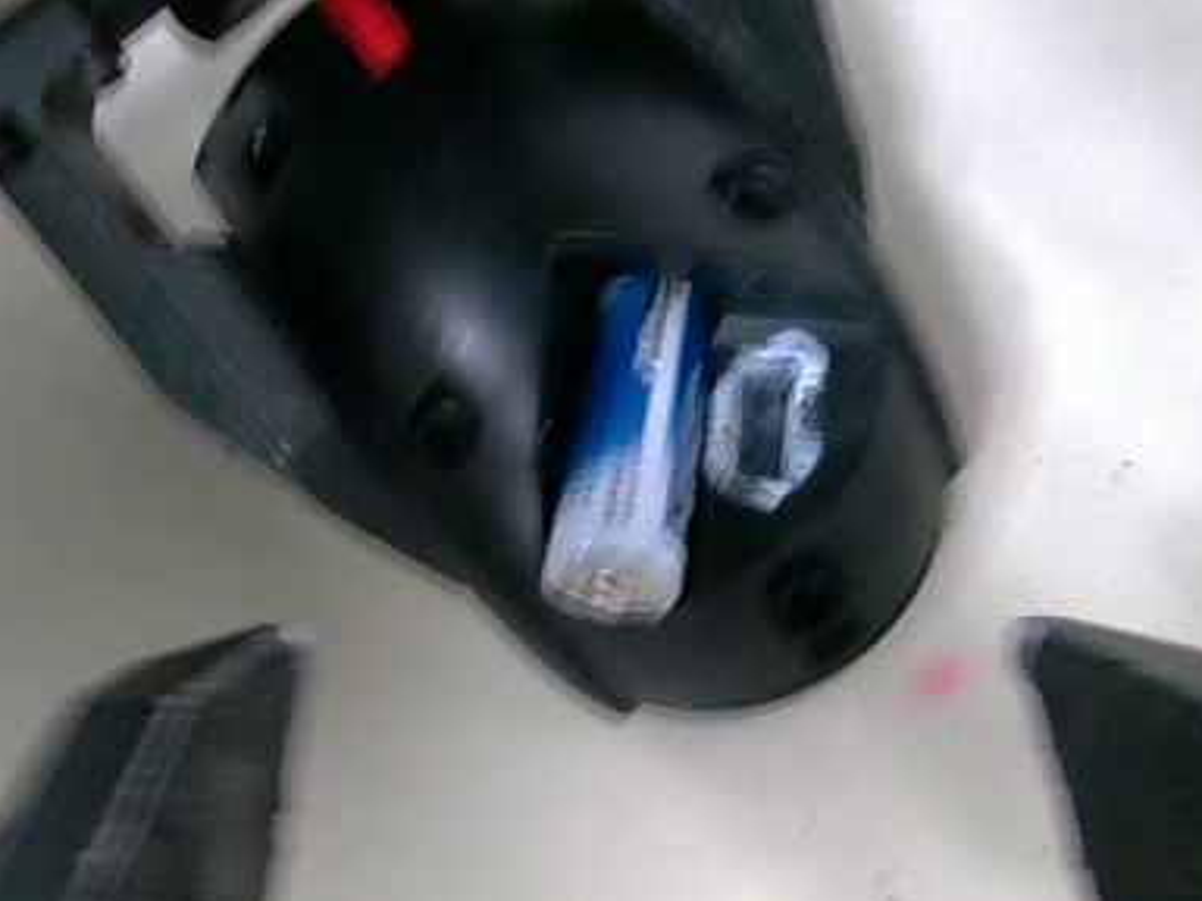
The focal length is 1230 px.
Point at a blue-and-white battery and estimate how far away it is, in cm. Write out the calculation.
Location: (615, 564)
Edge pixels: (605, 624), (662, 278)
Size in pixels = sqrt((662 - 605)**2 + (624 - 278)**2) = 351 px
True size ~ 3.8 cm
Depth = focal length * true size / size in pixels = 1230 * 3.8 / 351 = 13.3 cm
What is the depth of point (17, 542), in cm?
17.9
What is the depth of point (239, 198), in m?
0.155
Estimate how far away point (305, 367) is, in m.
0.139
